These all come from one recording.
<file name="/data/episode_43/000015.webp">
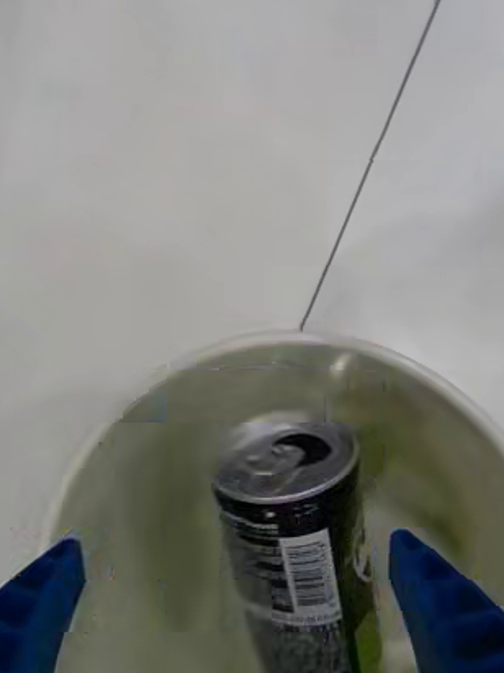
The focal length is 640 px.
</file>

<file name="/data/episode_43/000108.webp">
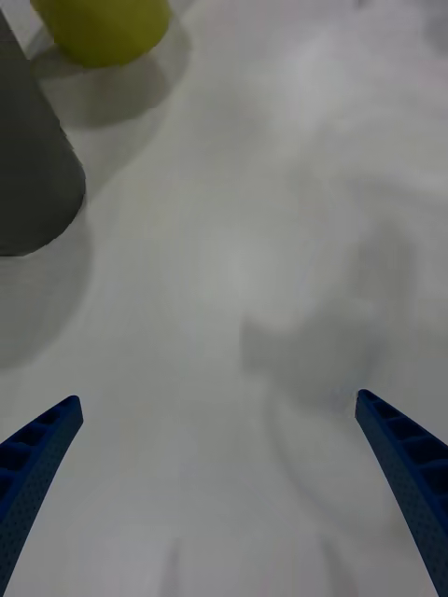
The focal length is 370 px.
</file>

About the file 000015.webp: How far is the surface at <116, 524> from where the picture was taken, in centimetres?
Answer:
30.5
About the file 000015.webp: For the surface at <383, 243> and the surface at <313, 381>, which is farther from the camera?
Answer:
surface at <383, 243>
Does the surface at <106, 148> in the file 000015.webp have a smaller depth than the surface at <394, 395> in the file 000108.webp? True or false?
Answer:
False
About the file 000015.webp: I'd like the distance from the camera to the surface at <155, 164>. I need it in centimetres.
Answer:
58.8
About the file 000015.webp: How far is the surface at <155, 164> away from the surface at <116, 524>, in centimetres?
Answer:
37.5
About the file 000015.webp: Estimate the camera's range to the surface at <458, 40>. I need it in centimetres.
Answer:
54.9
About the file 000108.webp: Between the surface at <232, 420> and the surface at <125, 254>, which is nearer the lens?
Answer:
surface at <232, 420>
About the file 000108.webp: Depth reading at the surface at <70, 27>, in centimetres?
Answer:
41.9
